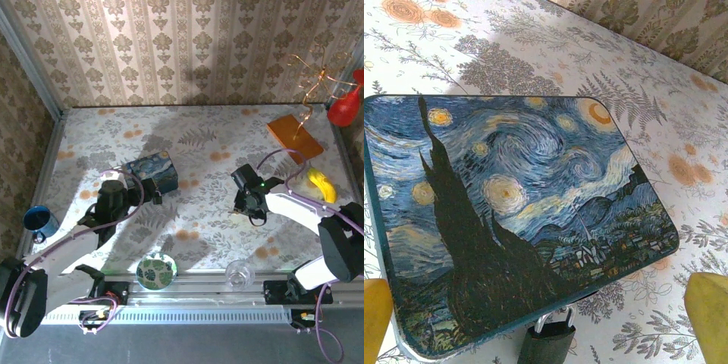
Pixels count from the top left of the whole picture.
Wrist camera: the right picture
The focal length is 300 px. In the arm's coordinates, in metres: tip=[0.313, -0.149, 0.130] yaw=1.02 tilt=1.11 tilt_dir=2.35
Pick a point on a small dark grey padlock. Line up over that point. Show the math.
Small dark grey padlock: pixel (547, 344)
Spot straight below the gripper: (496, 313)
Offset right in the image ≈ 0.048 m
Offset up in the image ≈ -0.005 m
Image right, in the arm's axes = (cos(yaw), sin(yaw)) = (cos(1.02), sin(1.02)) = (0.523, 0.852)
Image up, in the arm's axes = (-sin(yaw), cos(yaw)) = (-0.852, 0.523)
Move = offset right × image right + offset up × image up = 0.048 × (0.523, 0.852) + (-0.005) × (-0.852, 0.523) = (0.029, 0.038) m
New position = tip + move = (0.313, -0.149) + (0.029, 0.038) = (0.342, -0.111) m
Distance to move = √(0.029² + 0.038²) = 0.048 m
Already lined up (within 0.02 m)? 0.048 ≥ 0.02, so no
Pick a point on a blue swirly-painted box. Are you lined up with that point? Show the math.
Blue swirly-painted box: pixel (506, 189)
Spot straight below the gripper: (496, 313)
Offset right in the image ≈ 0.001 m
Offset up in the image ≈ 0.061 m
Image right, in the arm's axes = (cos(yaw), sin(yaw)) = (cos(1.02), sin(1.02)) = (0.523, 0.852)
Image up, in the arm's axes = (-sin(yaw), cos(yaw)) = (-0.852, 0.523)
Move = offset right × image right + offset up × image up = 0.001 × (0.523, 0.852) + 0.061 × (-0.852, 0.523) = (-0.051, 0.033) m
New position = tip + move = (0.313, -0.149) + (-0.051, 0.033) = (0.262, -0.116) m
Distance to move = √((-0.051)² + 0.033²) = 0.061 m
Lined up (within 0.02 m)? 0.061 ≥ 0.02, so no
